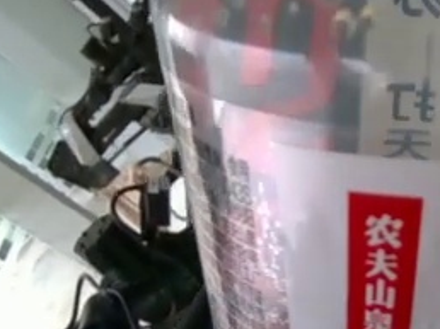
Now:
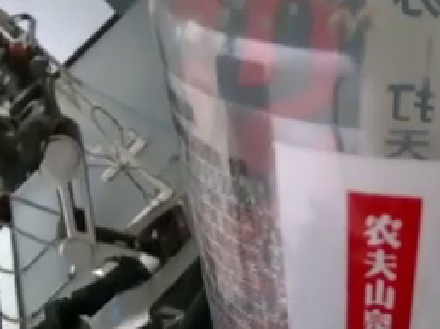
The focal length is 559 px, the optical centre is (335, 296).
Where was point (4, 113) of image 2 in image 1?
hidden
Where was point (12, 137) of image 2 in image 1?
hidden
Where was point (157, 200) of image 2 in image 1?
hidden
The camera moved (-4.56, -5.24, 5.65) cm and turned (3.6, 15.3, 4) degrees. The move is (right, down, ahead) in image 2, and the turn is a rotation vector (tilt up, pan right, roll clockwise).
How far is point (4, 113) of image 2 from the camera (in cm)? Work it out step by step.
Same point in image 1: hidden, so can't triangulate
Estimated depth ≈ 158.8 cm
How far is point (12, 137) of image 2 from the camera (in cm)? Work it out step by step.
Same point in image 1: hidden, so can't triangulate
Estimated depth ≈ 149.4 cm
